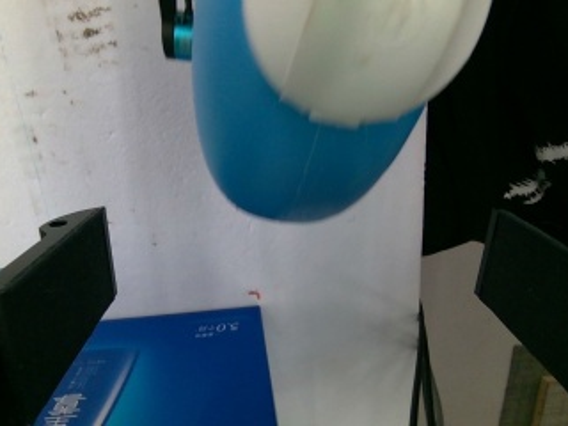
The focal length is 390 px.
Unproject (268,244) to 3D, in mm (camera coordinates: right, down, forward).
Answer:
(-13, 25, 317)

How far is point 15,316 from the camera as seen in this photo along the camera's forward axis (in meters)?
0.062

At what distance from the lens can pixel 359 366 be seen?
36.3cm

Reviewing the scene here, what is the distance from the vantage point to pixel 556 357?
0.263ft

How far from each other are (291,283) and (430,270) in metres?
0.867

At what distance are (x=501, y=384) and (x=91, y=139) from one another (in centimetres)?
140.7

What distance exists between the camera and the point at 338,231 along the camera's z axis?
1.057ft

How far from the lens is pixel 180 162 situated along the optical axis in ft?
0.947

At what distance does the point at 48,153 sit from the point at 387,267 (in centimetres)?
28.6

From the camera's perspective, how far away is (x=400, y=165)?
0.316 metres

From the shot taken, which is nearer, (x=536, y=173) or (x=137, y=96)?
(x=137, y=96)

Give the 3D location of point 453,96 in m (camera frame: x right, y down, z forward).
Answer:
(0.151, -0.104, 0.352)

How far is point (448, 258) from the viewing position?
3.580 feet

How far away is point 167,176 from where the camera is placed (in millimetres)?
290

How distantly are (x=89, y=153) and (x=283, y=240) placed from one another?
0.535ft

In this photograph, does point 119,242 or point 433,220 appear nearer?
point 119,242

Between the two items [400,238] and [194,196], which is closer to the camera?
[194,196]
